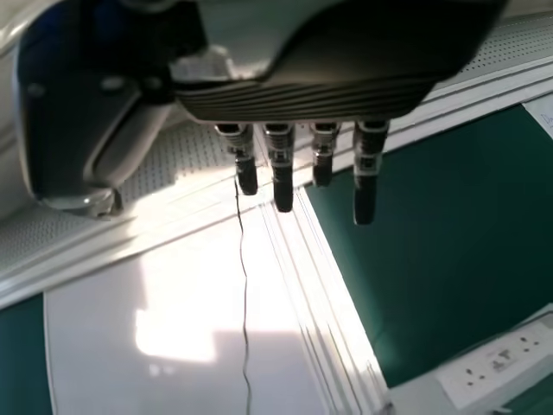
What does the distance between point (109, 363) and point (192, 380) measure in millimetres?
213

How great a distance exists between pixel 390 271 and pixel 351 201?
0.555 ft

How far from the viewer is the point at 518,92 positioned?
0.724m

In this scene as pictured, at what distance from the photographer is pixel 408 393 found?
1.570ft

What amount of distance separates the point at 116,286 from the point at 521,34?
54.72 inches

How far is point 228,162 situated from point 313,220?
265 millimetres

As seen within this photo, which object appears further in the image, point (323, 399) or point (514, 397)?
point (323, 399)

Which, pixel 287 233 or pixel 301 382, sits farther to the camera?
pixel 287 233

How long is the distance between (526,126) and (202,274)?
0.848 metres

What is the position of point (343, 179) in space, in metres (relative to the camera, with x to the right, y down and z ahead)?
(0.106, -0.062, 0.702)

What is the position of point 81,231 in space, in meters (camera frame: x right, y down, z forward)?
(-0.567, 0.063, 0.760)

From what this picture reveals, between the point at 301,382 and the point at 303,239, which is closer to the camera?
the point at 301,382

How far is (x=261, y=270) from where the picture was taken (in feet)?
2.145

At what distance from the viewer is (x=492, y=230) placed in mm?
595

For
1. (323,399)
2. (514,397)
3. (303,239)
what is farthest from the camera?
(303,239)

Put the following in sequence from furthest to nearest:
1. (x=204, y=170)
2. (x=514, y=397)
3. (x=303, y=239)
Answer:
(x=204, y=170)
(x=303, y=239)
(x=514, y=397)

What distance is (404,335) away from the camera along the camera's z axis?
551 mm

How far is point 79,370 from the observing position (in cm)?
60.9

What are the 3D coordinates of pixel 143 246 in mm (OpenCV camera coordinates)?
(-352, 91, 706)

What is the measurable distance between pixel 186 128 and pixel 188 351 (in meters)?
0.583

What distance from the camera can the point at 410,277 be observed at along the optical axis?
23.36 inches

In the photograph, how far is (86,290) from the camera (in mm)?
696

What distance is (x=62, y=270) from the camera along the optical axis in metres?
0.714
